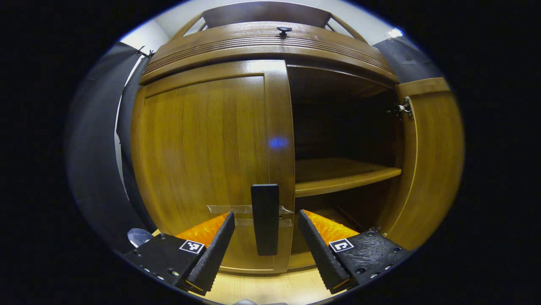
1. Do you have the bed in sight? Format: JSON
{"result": false}
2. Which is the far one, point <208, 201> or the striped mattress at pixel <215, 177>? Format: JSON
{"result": null}
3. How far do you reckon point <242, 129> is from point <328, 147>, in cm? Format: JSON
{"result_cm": 47}
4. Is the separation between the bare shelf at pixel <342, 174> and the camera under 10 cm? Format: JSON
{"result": false}
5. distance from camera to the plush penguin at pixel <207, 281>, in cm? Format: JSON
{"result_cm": null}
